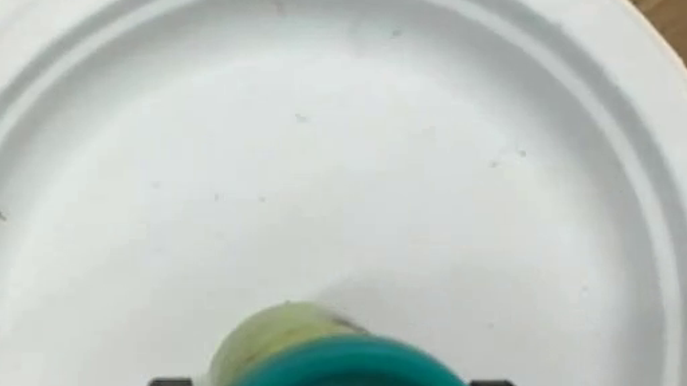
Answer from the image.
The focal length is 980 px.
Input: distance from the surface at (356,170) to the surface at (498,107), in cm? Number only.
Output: 3.7
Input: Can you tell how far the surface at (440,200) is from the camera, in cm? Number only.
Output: 25.3
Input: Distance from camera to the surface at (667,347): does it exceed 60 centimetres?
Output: Nope.
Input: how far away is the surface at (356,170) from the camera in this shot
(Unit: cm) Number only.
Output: 24.7
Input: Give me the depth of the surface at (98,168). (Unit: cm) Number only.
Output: 22.8
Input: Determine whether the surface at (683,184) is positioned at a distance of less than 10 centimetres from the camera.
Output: Nope.
